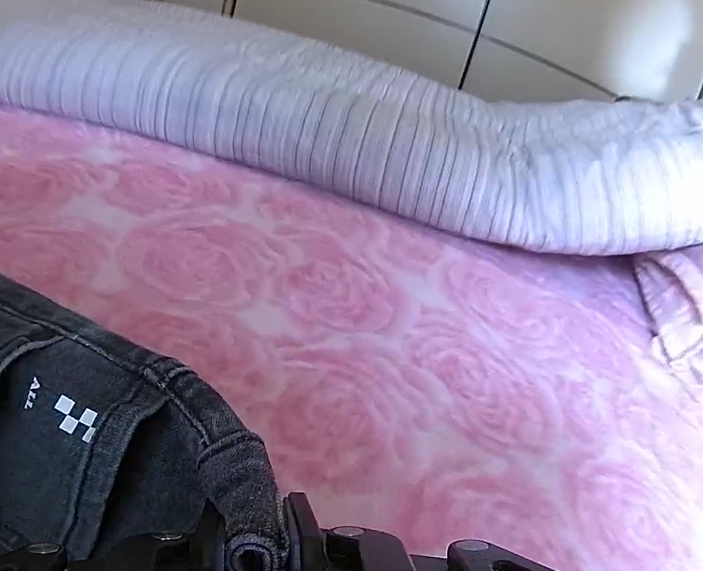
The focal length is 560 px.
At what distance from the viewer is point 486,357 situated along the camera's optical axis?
441 mm

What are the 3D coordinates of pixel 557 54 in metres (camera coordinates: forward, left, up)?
(1.483, -0.615, 0.683)

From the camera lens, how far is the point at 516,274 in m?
0.588

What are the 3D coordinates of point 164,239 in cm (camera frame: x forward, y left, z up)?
(45.2, 15.4, 4.1)

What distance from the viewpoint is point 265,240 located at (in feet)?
1.637

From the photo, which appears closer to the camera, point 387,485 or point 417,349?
point 387,485

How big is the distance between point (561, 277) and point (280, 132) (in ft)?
1.135

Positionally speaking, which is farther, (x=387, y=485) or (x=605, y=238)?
(x=605, y=238)

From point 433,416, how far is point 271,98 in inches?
15.93

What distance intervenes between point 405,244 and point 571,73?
1.259 meters

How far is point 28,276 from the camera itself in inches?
13.96

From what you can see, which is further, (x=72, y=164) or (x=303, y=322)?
(x=72, y=164)

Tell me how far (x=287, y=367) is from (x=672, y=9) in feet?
5.331

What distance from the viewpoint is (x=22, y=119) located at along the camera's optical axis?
2.036ft

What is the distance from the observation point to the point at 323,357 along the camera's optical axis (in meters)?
0.375

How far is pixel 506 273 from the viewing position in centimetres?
58.4

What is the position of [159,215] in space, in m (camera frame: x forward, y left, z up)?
(0.487, 0.171, 0.067)

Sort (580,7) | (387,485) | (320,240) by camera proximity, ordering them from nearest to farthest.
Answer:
(387,485)
(320,240)
(580,7)

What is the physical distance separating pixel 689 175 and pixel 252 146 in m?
0.495

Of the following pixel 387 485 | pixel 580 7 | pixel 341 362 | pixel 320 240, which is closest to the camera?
pixel 387 485

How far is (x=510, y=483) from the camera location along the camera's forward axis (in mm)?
319

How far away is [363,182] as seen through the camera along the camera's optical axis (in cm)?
59.5

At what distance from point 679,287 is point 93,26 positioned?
2.583ft
